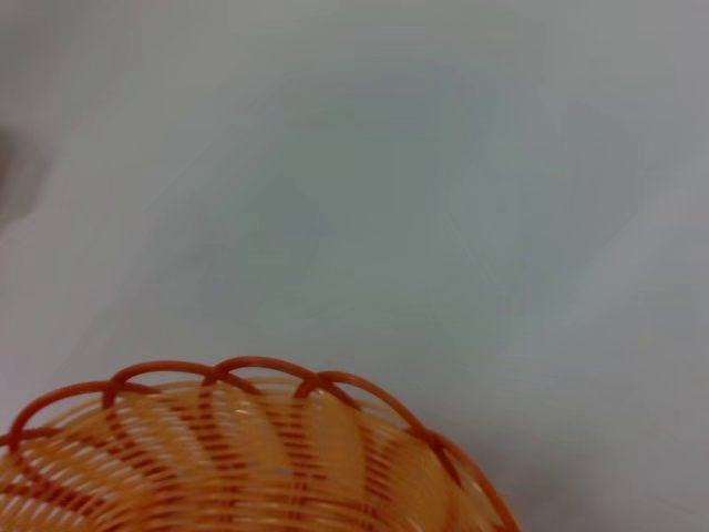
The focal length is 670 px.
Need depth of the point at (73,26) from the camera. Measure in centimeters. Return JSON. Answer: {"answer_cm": 36.2}
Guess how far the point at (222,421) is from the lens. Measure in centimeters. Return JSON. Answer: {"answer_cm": 21.6}
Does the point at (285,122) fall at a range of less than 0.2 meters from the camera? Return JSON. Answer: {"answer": false}
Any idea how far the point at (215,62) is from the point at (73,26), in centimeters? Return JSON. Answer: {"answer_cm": 9.2}
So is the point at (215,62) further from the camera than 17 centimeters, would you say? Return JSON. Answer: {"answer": true}
